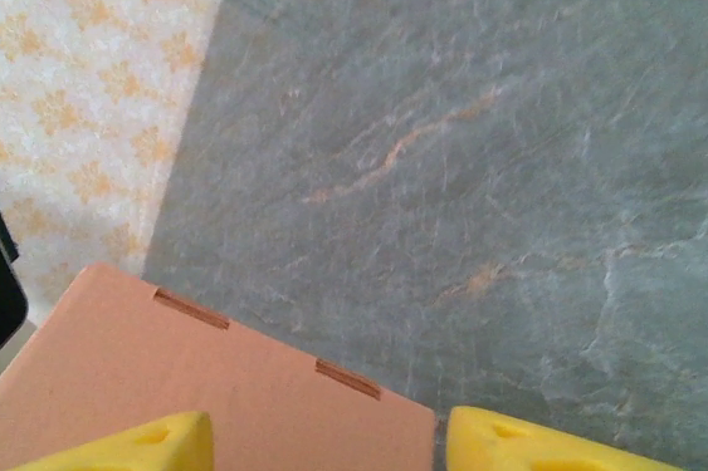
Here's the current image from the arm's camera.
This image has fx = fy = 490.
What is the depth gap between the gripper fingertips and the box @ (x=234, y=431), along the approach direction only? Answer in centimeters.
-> 1.1 centimeters
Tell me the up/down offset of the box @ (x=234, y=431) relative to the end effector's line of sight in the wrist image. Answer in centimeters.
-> down 1.2 centimeters
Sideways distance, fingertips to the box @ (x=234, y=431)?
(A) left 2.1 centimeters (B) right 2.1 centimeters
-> (A) left 2.1 centimeters
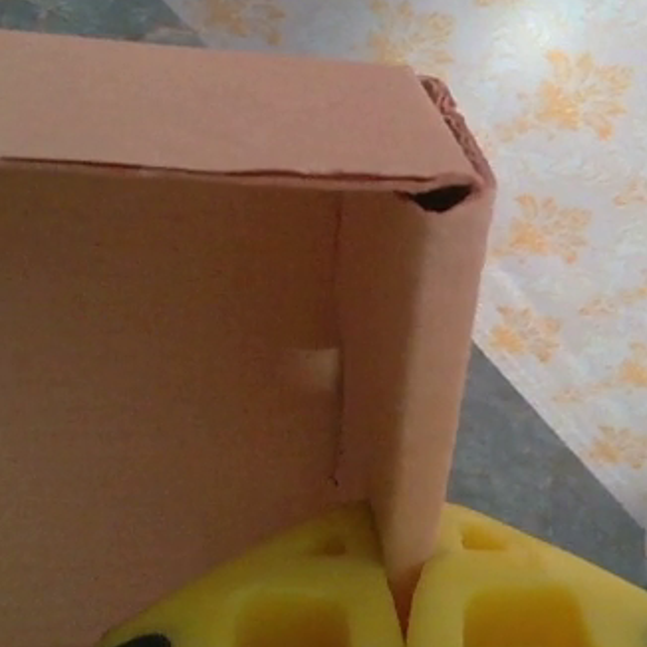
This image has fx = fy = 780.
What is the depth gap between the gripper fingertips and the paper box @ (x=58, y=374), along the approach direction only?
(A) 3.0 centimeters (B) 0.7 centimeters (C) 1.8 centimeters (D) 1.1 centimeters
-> (A) 3.0 centimeters
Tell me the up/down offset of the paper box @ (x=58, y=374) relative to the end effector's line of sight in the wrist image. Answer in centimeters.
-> up 0.3 centimeters
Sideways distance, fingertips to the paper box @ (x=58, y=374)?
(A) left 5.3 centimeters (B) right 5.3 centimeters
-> (A) left 5.3 centimeters
